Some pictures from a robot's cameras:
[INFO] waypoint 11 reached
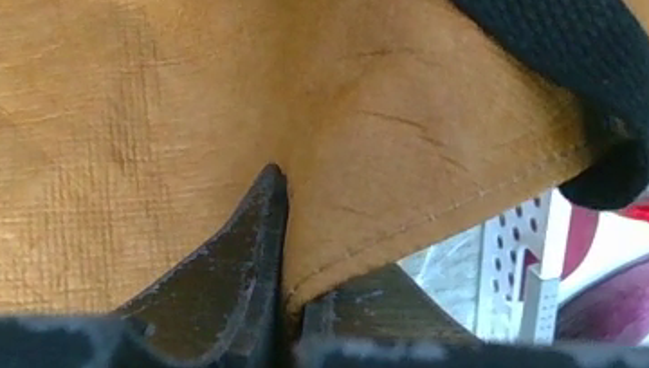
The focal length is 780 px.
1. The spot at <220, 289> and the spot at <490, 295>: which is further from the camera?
the spot at <490, 295>
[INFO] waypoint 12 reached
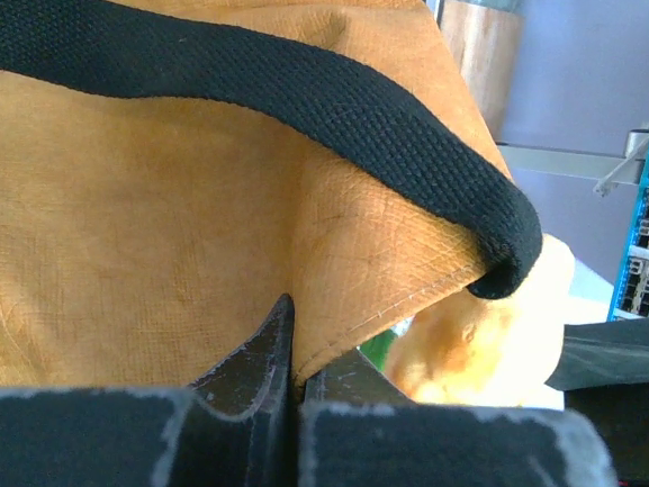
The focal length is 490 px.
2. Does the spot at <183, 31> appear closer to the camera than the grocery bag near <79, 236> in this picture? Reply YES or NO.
YES
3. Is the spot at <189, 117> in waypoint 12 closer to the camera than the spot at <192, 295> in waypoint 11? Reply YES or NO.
NO
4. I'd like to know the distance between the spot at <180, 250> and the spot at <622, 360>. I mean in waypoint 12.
17.4 centimetres
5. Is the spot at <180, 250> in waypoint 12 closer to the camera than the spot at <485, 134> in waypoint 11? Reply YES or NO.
NO
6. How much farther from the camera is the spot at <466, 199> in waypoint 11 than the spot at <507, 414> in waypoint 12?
7.6 centimetres
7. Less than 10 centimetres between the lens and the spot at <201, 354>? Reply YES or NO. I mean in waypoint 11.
YES
